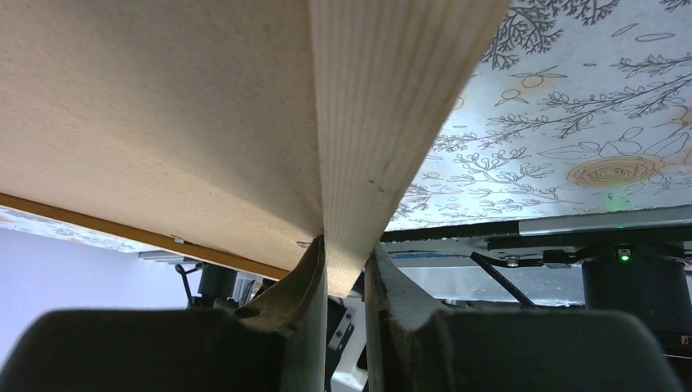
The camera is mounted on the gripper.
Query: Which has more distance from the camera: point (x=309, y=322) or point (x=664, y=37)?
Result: Point (x=664, y=37) is further away.
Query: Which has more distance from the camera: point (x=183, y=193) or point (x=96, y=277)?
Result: Point (x=96, y=277) is further away.
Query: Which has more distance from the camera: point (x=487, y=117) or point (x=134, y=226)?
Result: Point (x=134, y=226) is further away.
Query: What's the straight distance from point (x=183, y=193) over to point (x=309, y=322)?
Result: It's about 0.130 metres.
